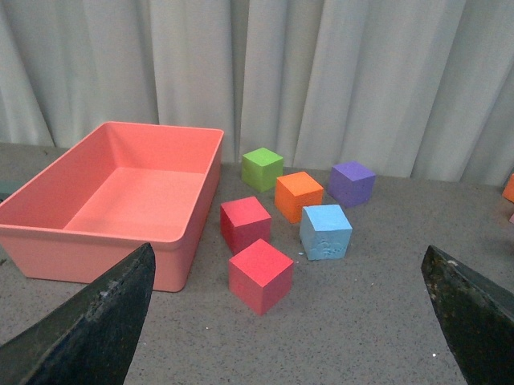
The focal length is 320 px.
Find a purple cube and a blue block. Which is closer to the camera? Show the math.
Purple cube: at (352, 180), depth ≈ 57.6 cm
Blue block: at (325, 228), depth ≈ 46.1 cm
Comparison: 46.1 < 57.6
Closer to the camera: blue block
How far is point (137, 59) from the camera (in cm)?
63.4
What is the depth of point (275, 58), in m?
0.596
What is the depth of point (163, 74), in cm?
64.1
